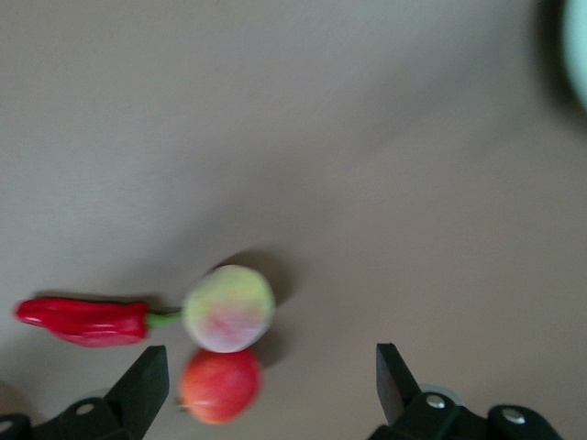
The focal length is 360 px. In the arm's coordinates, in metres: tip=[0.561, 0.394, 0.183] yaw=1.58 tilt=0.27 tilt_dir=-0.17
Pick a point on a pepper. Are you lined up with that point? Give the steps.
Pepper: pixel (93, 324)
Spot straight below the gripper: (290, 214)
Gap right in the picture ≈ -0.195 m
Gap up in the picture ≈ -0.104 m
Picture right, in the arm's axes = (cos(yaw), sin(yaw)) = (cos(1.58), sin(1.58)) = (-0.009, 1.000)
Picture up, in the arm's axes = (-sin(yaw), cos(yaw)) = (-1.000, -0.009)
Move = gap right × picture right + gap up × picture up = -0.195 × (-0.009, 1.000) + (-0.104) × (-1.000, -0.009) = (0.106, -0.194) m
Target = tip + move = (0.561, 0.394) + (0.106, -0.194) = (0.667, 0.200) m
Distance to move = √(0.106² + (-0.194)²) = 0.221 m
Lined up (within 0.02 m)? 0.221 ≥ 0.02, so no
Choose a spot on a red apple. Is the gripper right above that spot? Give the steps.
Red apple: pixel (221, 382)
Spot straight below the gripper: (290, 214)
Gap right in the picture ≈ -0.063 m
Gap up in the picture ≈ -0.140 m
Picture right, in the arm's axes = (cos(yaw), sin(yaw)) = (cos(1.58), sin(1.58)) = (-0.009, 1.000)
Picture up, in the arm's axes = (-sin(yaw), cos(yaw)) = (-1.000, -0.009)
Move = gap right × picture right + gap up × picture up = -0.063 × (-0.009, 1.000) + (-0.140) × (-1.000, -0.009) = (0.141, -0.062) m
Target = tip + move = (0.561, 0.394) + (0.141, -0.062) = (0.702, 0.332) m
Distance to move = √(0.141² + (-0.062)²) = 0.154 m
Lined up (within 0.02 m)? 0.154 ≥ 0.02, so no
